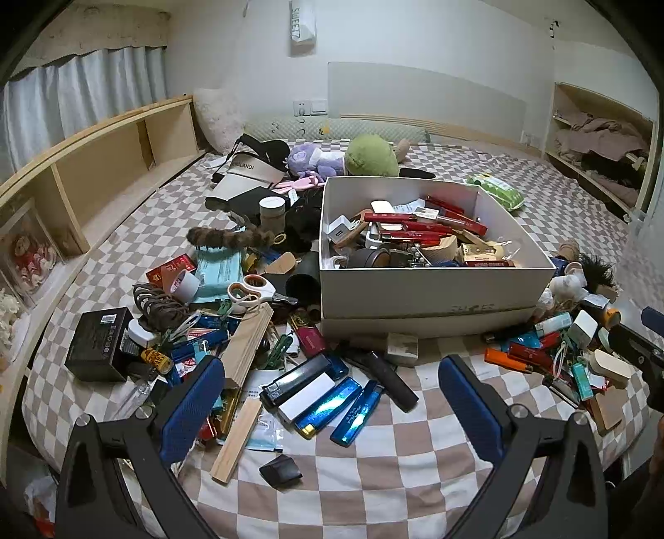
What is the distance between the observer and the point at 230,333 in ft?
1.03

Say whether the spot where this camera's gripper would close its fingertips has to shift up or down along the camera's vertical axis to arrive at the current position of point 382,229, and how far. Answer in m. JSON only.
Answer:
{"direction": "up", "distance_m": 0.116}

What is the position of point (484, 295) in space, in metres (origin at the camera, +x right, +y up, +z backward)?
(0.186, -0.014, -0.266)

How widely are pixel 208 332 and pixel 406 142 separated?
0.90 metres

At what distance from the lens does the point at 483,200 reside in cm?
41.3

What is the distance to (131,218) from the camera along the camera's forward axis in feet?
1.78

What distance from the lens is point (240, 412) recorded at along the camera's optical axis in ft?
0.75

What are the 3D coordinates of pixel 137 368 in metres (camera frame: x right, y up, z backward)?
(-0.243, -0.107, -0.243)

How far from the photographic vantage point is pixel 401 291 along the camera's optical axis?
26.4 centimetres

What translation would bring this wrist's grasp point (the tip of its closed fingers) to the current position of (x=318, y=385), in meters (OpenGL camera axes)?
(-0.011, -0.074, -0.128)

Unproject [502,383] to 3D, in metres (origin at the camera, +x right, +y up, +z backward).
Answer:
(0.222, -0.127, -0.254)

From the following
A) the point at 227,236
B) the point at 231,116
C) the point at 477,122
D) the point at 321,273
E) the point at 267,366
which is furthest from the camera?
the point at 477,122

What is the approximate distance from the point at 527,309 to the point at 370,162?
0.44 m

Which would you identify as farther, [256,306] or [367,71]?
[367,71]

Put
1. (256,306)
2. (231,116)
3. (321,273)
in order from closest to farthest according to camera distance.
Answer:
(321,273)
(256,306)
(231,116)

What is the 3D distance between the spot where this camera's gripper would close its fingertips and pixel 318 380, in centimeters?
15.0

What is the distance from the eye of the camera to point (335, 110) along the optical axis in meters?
1.11

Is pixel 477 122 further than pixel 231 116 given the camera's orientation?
Yes

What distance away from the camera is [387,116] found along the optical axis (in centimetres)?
111.1

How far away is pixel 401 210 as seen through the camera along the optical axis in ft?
1.39

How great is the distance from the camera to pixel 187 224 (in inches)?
20.85

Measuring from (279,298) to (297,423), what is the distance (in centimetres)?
16.5

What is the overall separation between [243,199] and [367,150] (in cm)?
30.6

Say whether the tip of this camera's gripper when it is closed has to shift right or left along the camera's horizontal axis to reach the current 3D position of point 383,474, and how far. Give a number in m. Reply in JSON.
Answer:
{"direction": "right", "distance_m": 0.052}

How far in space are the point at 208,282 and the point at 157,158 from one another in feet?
3.25

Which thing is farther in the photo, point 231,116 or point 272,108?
point 272,108

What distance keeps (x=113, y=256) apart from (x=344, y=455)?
0.60 meters
